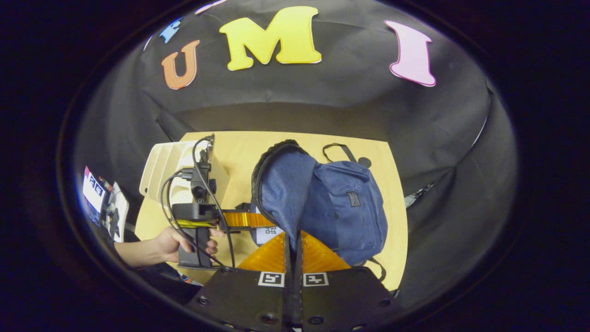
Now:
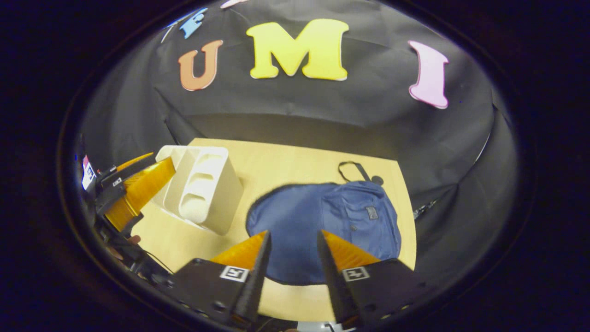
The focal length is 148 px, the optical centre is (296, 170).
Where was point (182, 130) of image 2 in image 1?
[174, 127]
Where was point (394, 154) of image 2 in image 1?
[383, 134]
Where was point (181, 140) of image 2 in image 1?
[174, 136]
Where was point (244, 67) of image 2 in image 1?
[221, 61]
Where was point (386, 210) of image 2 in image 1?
[370, 196]
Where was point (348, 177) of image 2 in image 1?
[332, 158]
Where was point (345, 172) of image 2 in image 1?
[329, 154]
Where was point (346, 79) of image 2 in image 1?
[321, 61]
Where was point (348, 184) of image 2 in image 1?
[330, 165]
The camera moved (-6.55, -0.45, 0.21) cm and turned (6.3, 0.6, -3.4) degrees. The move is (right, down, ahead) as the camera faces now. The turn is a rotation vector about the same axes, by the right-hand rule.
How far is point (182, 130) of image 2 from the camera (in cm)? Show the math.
Same point in image 1: (174, 127)
Lens distortion: too large to triangulate
Depth by eye ≈ 70.2 cm
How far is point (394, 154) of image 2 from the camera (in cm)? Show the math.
Same point in image 1: (383, 134)
Lens distortion: too large to triangulate
Depth by eye ≈ 55.6 cm
